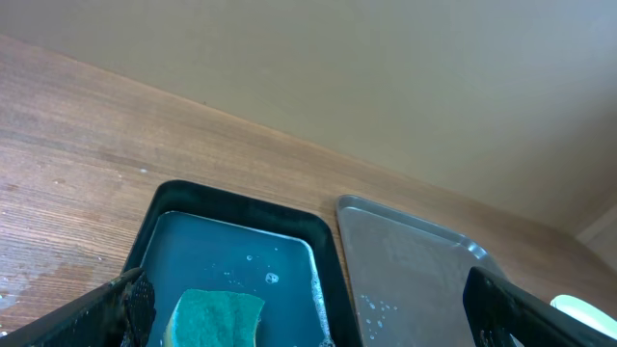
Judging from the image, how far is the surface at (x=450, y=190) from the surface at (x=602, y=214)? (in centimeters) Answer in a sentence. Measured point to point, the surface at (x=450, y=190) and the surface at (x=602, y=214) are 50.6 cm apart.
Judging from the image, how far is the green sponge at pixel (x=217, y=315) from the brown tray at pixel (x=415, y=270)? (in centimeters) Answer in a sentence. Measured point to point, the green sponge at pixel (x=217, y=315) and the brown tray at pixel (x=415, y=270) are 29.6 cm apart.
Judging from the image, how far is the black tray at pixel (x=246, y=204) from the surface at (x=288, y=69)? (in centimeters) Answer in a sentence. Measured point to point, the black tray at pixel (x=246, y=204) and the surface at (x=288, y=69) are 31.5 cm apart.
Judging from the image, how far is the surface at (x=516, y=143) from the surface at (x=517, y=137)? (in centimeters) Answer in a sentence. Measured point to point, the surface at (x=516, y=143) and the surface at (x=517, y=137) are 1.5 cm apart.
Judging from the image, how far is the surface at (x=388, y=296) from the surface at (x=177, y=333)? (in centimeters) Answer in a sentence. Measured point to point, the surface at (x=388, y=296) and the surface at (x=177, y=333) are 24.6 cm apart.
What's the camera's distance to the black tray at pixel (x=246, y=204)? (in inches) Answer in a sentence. The camera sees the black tray at pixel (x=246, y=204) at a depth of 13.4 in.
